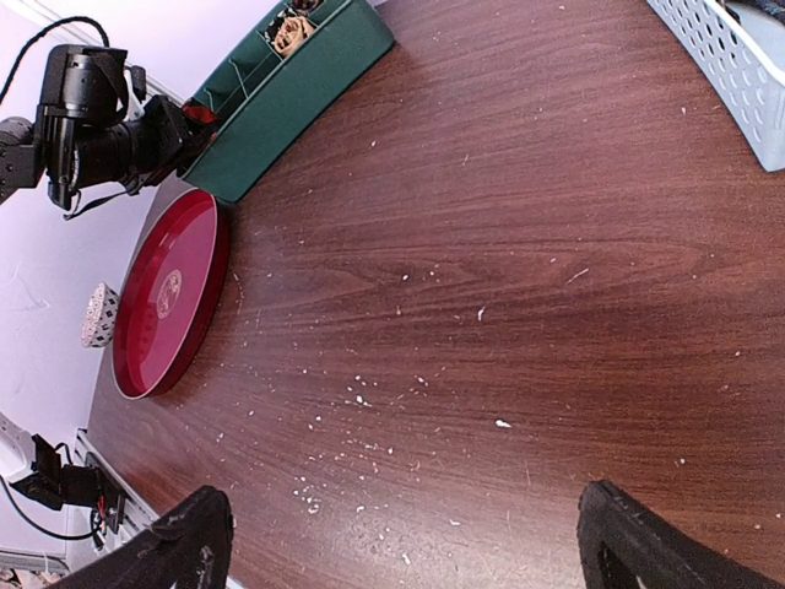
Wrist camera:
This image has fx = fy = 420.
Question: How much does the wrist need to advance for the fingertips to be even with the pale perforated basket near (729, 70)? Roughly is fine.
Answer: 13 centimetres.

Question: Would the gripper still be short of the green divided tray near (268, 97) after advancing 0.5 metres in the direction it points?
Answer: No.

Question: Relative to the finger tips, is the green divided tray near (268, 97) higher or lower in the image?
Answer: Higher.

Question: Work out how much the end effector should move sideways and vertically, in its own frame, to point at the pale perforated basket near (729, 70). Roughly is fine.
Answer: 19 centimetres right, 14 centimetres up.

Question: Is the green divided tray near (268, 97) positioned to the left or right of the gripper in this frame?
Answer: Left.

